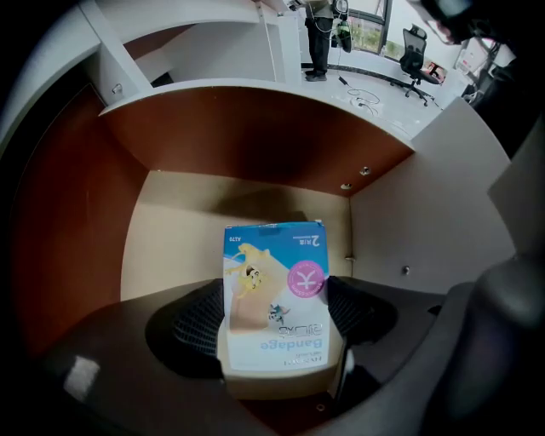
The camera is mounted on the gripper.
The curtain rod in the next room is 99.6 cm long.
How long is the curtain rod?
99.6 cm

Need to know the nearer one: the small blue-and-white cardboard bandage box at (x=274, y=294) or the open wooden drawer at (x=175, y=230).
the small blue-and-white cardboard bandage box

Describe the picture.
A wide-angle view shows a black gripper holding a blue-and-white bandage box over an open drawer, with a person standing and an office chair in the background.

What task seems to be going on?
Moving a small box into or out of a drawer

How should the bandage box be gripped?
Gently by its sides, without crushing it

